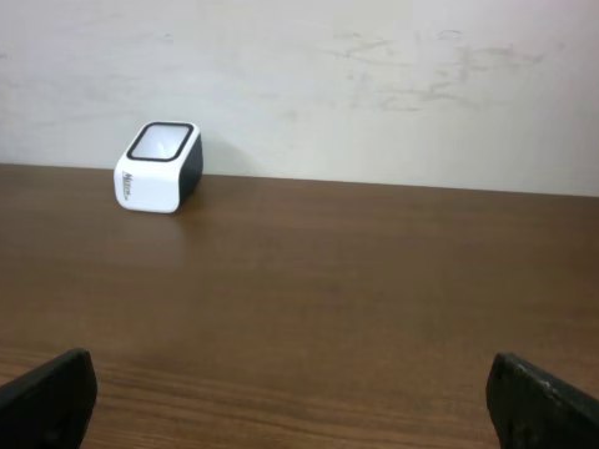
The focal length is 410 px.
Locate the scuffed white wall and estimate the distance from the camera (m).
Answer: (393, 75), 0.549 m
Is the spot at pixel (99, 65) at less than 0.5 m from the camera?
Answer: Nope
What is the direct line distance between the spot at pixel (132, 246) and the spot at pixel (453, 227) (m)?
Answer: 0.388
